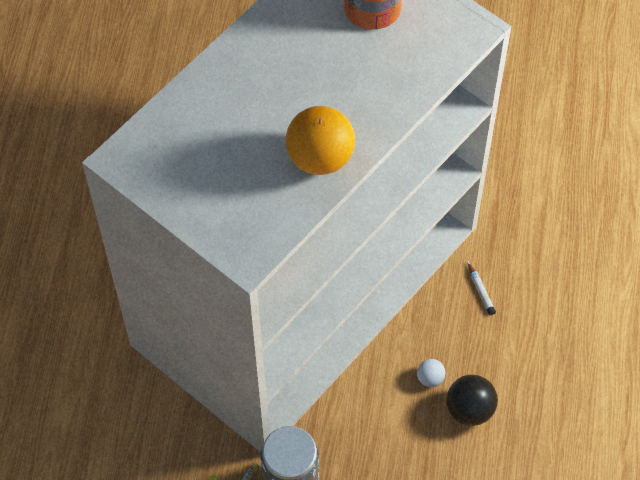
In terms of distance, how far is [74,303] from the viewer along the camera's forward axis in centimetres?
233.4

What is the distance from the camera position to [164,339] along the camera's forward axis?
84.69 inches

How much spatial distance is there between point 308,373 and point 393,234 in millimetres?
244

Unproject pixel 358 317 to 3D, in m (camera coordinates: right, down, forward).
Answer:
(0.056, 0.112, 2.308)

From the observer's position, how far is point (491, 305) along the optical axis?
2.32 metres

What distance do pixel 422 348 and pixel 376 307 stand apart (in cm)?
8.9

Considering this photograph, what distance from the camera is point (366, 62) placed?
1.91 metres

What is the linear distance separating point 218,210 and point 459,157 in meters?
0.53

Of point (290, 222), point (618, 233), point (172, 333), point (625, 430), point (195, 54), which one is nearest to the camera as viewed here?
point (290, 222)

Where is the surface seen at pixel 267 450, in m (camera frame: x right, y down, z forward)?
(-0.068, 0.274, 2.085)

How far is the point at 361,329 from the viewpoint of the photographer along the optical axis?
2299 millimetres

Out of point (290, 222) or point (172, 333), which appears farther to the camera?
point (172, 333)

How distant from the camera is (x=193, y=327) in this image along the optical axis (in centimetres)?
201.4

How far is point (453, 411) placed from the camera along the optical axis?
7.233ft

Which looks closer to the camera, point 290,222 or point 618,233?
point 290,222

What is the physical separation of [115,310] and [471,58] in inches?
27.93

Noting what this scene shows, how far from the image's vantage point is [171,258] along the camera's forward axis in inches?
73.74
